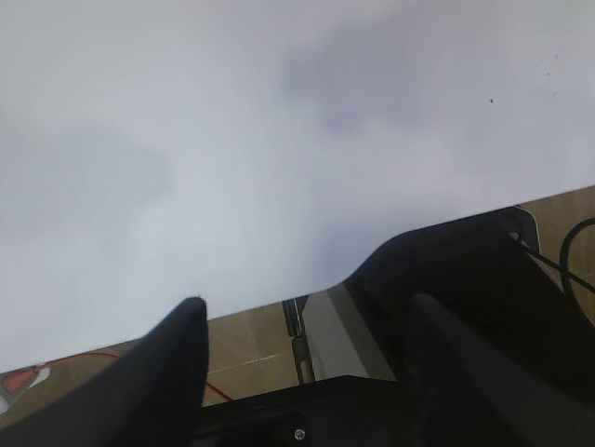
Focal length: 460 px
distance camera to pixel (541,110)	11.7 inches
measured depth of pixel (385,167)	11.5 inches
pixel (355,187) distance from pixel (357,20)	4.0 inches
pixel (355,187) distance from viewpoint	11.5 inches
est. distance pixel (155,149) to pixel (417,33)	7.0 inches
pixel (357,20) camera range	11.1 inches
